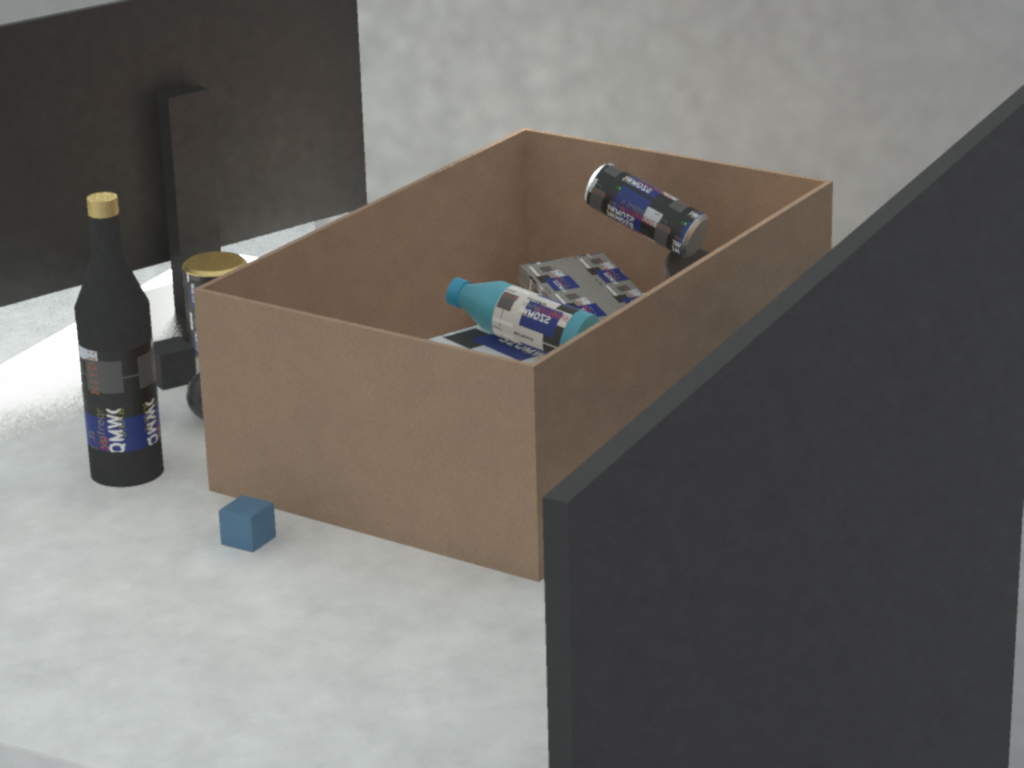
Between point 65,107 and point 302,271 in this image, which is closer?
point 302,271

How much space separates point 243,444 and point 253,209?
581 mm

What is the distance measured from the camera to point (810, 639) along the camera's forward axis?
2.35 meters

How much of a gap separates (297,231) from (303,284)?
285.9cm

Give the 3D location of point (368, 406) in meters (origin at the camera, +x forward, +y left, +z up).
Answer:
(2.504, 0.138, -0.022)

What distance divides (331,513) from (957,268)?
661 mm

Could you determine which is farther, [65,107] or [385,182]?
[385,182]

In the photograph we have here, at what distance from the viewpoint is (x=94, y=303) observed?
2608 mm

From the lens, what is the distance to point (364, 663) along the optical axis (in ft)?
7.63

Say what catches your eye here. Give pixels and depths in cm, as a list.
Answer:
- can (647, 210): 283.3 cm

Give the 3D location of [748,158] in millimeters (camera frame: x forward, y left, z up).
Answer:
(3229, -292, 279)

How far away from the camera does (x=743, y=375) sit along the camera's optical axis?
6.866 ft

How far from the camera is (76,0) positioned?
560.0 cm

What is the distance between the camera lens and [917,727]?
2696 mm

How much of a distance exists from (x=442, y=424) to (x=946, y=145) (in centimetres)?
92.1

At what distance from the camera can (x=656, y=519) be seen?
1980mm

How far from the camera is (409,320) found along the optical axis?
2904mm

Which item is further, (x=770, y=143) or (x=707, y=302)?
(x=770, y=143)
